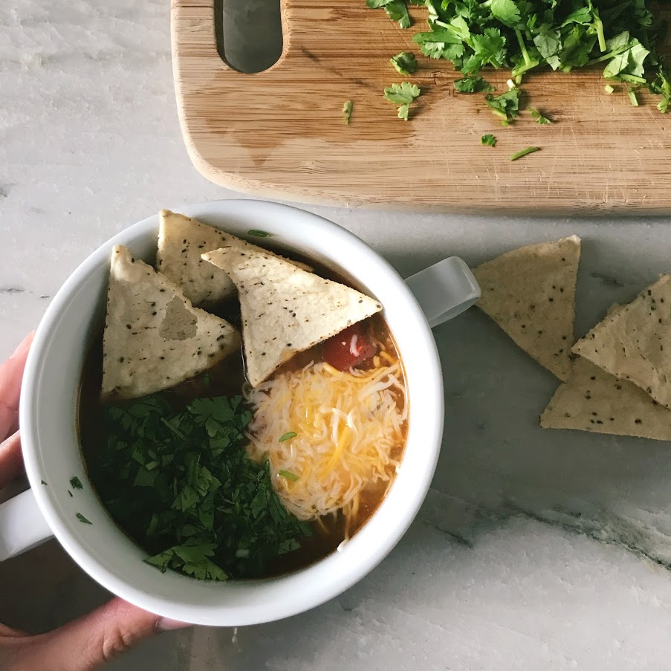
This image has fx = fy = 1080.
Query: Tell me: the mug rim at column 310, row 571 or the spot at column 475, row 435, which is nearer the camera?
Result: mug rim at column 310, row 571
Query: How far from the camera would you say the soup at column 248, row 441 is? [centimetres] Just the number.
Result: 33.6
Query: Roughly how far is the diced tomato at column 348, row 348 from the triangular tortilla chip at column 286, row 308 in the actual scene? [centimetres] Just the number.
Result: 2.6
Query: What depth does the camera see the shredded cheese at column 330, row 433 at? [centimetres] Just the number.
Result: 33.2
Query: How far is the triangular tortilla chip at column 286, row 308 from where the picture was taken? [centimetres] Just the number.
Result: 32.7
Query: Tell me the distance from the viewpoint to the diced tomato at column 348, row 348. [centimetres] Just the number.
Result: 33.9
